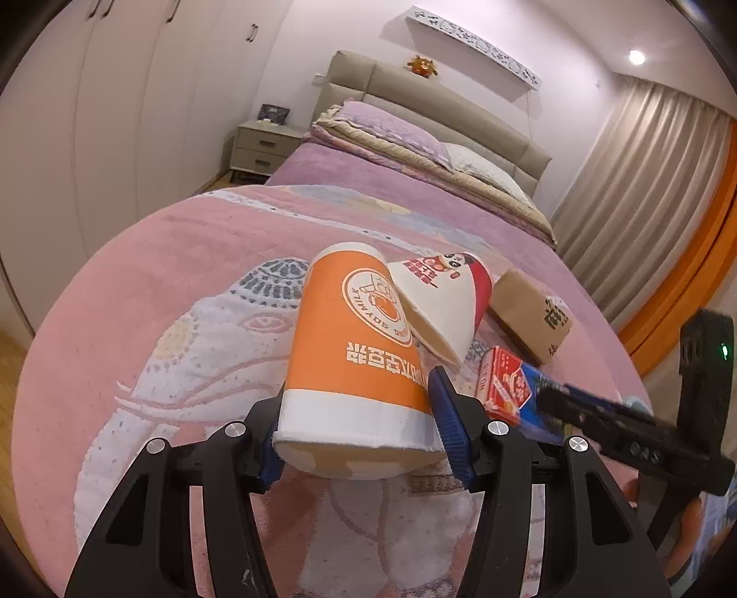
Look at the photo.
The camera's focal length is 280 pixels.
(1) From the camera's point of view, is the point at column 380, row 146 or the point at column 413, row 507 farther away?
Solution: the point at column 380, row 146
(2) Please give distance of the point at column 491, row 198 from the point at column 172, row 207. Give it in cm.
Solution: 166 centimeters
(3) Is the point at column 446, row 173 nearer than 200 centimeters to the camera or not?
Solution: yes
